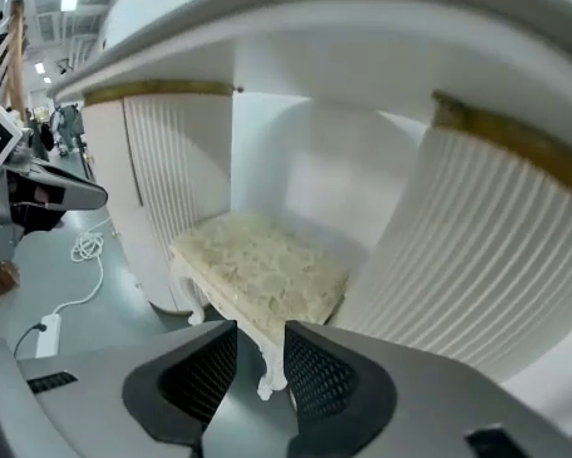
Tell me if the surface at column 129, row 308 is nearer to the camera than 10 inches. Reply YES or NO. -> NO
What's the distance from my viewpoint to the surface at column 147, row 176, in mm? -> Looks like 350 millimetres.
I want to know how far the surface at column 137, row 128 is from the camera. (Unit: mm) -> 288 millimetres.
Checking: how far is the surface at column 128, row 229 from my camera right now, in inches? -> It's 16 inches away.
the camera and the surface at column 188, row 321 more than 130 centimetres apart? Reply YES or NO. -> NO
